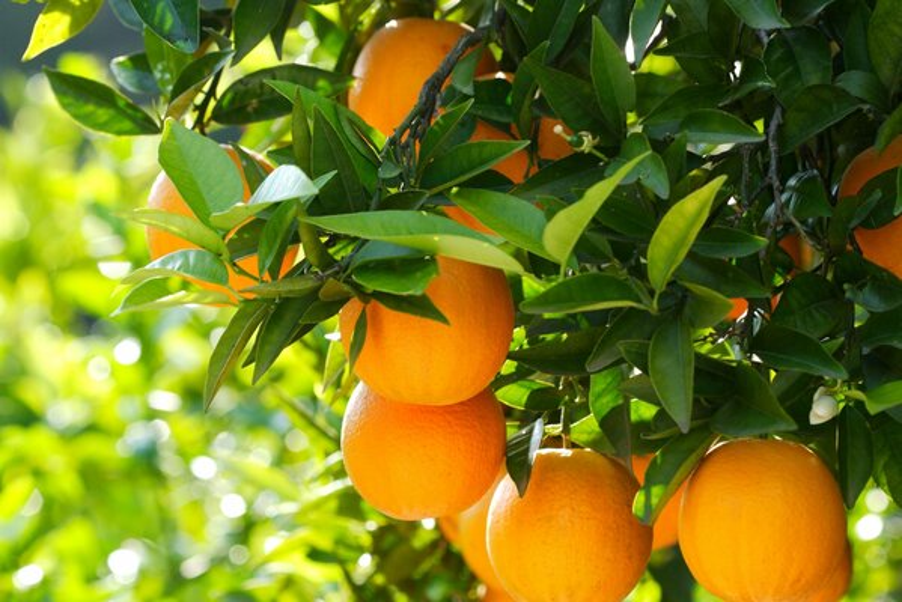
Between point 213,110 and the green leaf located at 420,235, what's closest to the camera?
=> The green leaf located at 420,235.
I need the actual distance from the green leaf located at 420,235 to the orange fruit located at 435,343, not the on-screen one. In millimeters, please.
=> 100 mm.
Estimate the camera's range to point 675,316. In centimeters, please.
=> 90.5 cm.
